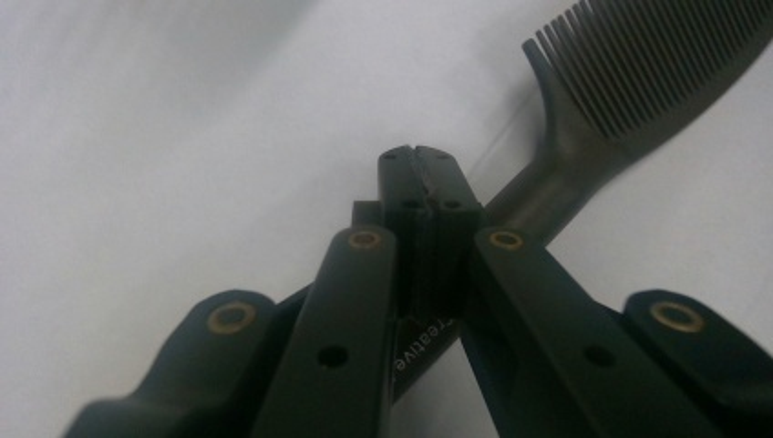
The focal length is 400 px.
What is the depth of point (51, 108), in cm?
10.6
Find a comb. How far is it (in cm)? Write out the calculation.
Pixel: (555, 172)
Edges: (552, 20), (657, 146)
Apparent size = √((657 − 552)² + (146 − 20)²) = 164 px
Physical size ≈ 4.3 cm
Distance = focal length × physical size / apparent size = 400 × 4.3 / 164 = 10.5 cm
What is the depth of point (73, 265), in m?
0.103
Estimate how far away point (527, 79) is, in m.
0.120
